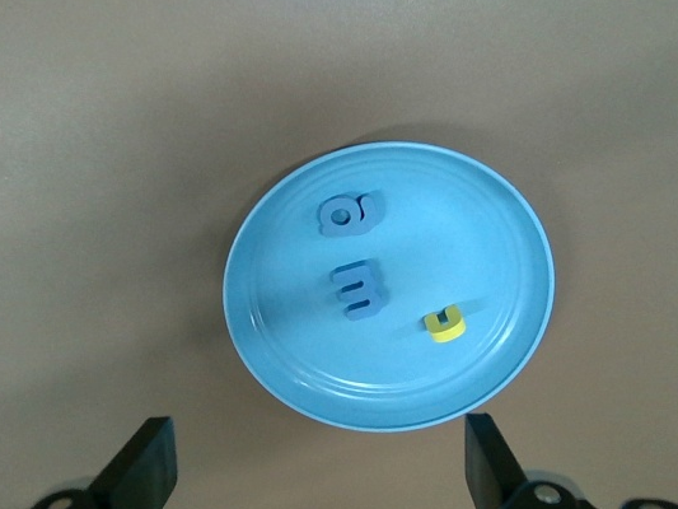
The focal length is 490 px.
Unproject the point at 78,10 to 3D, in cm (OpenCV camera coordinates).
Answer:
(-13.5, -12.6, 25.4)

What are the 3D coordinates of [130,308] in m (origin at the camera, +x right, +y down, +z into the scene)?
(-0.137, 0.035, 0.327)

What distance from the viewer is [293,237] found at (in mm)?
300

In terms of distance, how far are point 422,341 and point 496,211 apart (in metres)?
0.101

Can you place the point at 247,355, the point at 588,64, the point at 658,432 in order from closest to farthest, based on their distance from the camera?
the point at 588,64 → the point at 247,355 → the point at 658,432

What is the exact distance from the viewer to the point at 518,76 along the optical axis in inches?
10.37

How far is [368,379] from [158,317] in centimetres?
14.7

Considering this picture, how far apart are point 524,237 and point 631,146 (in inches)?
3.16

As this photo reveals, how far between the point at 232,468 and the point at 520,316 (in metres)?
0.247

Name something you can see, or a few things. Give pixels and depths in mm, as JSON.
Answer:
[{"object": "blue plate", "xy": [504, 266], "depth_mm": 305}]

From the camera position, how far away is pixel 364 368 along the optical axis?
1.116ft

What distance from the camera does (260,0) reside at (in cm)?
25.0

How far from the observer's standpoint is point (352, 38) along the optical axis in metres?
0.257

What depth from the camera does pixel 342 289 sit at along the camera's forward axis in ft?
1.033

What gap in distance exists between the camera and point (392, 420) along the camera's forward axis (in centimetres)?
33.8

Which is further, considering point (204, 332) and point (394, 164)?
point (204, 332)

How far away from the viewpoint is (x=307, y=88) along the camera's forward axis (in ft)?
0.880

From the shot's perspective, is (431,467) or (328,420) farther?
(431,467)
